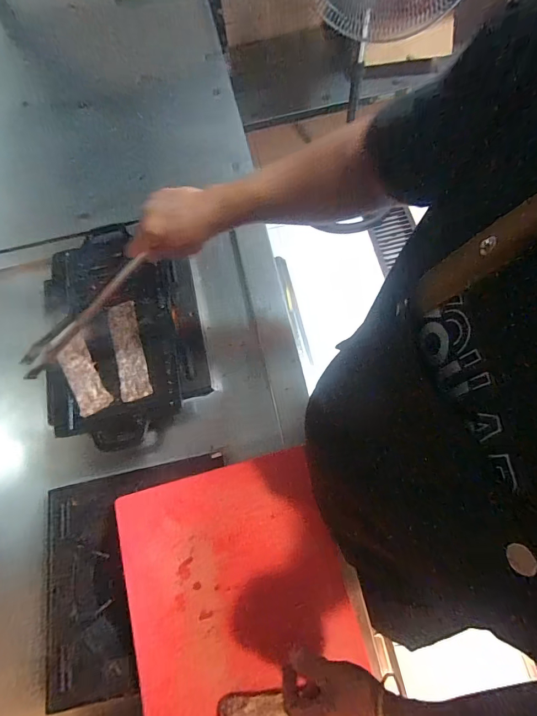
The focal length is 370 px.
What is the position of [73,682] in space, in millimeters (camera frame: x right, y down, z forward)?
(-269, 448, 517)

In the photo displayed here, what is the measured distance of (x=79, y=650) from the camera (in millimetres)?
534

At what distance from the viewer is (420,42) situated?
1.412 metres

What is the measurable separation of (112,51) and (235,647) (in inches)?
62.53

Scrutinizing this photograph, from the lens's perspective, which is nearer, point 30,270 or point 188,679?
point 188,679

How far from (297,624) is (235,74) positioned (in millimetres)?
1656

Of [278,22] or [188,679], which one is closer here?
[188,679]

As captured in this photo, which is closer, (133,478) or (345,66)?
(133,478)

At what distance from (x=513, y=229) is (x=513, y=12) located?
0.766 metres

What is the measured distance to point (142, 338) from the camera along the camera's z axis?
667 mm

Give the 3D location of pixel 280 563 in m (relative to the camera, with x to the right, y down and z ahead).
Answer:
(0.017, 0.300, 0.547)

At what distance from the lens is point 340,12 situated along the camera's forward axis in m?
0.976

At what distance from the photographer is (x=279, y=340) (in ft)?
2.341

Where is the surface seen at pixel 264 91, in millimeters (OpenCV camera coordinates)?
(-16, -1046, 1469)

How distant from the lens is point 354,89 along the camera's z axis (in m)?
1.478

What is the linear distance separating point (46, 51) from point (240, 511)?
1.461 metres

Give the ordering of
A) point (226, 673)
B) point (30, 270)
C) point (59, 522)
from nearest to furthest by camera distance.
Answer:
point (226, 673)
point (59, 522)
point (30, 270)

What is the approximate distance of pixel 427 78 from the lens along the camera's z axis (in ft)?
5.007

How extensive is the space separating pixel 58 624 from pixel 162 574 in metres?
0.170

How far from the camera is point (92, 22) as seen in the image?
1103 mm

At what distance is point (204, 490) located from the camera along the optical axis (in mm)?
589

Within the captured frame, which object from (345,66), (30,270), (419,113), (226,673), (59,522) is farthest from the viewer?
(419,113)

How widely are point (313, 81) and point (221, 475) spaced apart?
157.4cm
